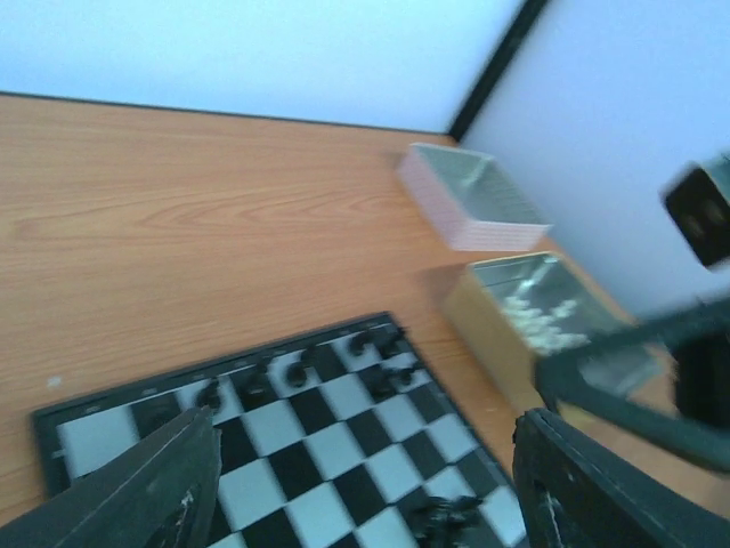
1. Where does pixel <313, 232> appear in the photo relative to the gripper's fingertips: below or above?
In the photo, pixel <313, 232> is above the gripper's fingertips.
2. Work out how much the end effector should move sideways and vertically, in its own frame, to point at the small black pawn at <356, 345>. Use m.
Shift 0.008 m left and 0.134 m down.
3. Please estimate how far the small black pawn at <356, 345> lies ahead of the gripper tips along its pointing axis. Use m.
Around 0.238 m forward.
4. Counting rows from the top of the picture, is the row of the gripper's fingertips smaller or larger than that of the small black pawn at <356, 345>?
The row number is larger for the gripper's fingertips.
